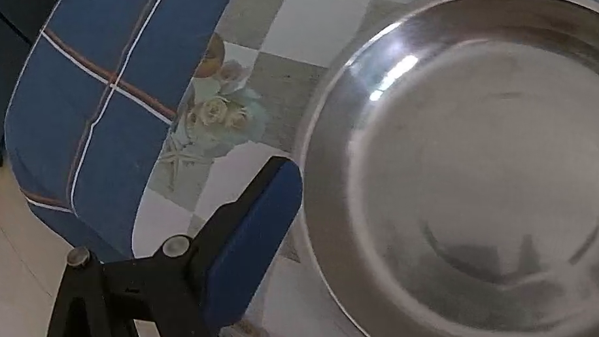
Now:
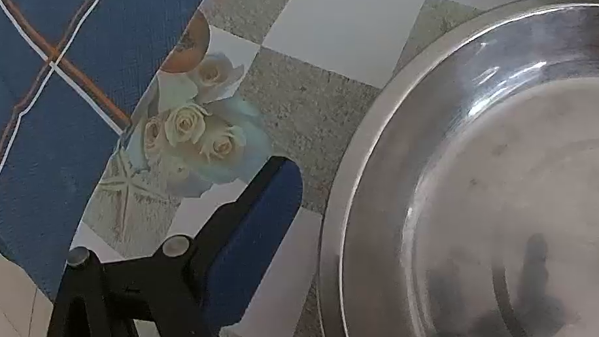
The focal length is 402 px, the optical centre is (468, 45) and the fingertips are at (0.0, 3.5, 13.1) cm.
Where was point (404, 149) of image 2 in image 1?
[341, 115]
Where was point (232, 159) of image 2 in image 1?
[245, 128]
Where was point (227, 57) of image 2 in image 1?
[237, 61]
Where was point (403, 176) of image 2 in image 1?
[345, 129]
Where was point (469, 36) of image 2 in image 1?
[381, 32]
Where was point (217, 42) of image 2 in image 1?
[230, 52]
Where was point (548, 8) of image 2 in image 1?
[444, 0]
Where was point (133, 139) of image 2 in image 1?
[179, 125]
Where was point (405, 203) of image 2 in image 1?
[348, 148]
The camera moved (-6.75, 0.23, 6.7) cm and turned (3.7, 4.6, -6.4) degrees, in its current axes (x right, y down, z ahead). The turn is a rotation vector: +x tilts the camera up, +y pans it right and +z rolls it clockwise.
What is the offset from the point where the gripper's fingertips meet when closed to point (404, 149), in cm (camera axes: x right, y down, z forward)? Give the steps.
In image 1: (341, 115)
Lens distortion: small
Corrected for the turn = (341, 115) rotated by (-3.7, -4.6, 6.4) degrees = (294, 127)
Disparity in x = 294 − 404 = -110 px
Pixels from centre = 294 − 468 = -174 px
Depth = (focal length × move right − pixels from centre × move ahead) / disparity = (402 × (-6.75) − (-174) × 6.7) / (-110) = (-2713.5 − (-1165.8)) / (-110) = -1547.7 / (-110) = 14.1 cm
Right of the camera = (x − centre x) × depth / focal length = (404 − 468) × 14.1 / 402 = -2.2 cm
Down from the camera = (y − centre y) × depth / focal length = (149 − 45) × 14.1 / 402 = 3.6 cm
Offset = (right, down, depth) − fingertips = (-2.2, 3.6, 14.1) − (0.0, 3.5, 13.1) = (-2.2, 0.1, 1.0) cm
Between the fingers? maybe
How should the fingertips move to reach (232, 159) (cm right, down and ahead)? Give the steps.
In image 1: (245, 128)
Lens distortion: too large to triangulate
Estimated depth ≈ 14.4 cm
Right of the camera ≈ -10.0 cm
Down from the camera ≈ 4.8 cm
Offset = (right, down, depth) − fingertips = (-10.0, 4.8, 14.4) − (0.0, 3.5, 13.1) = (-10.0, 1.3, 1.3) cm
Between the fingers? no
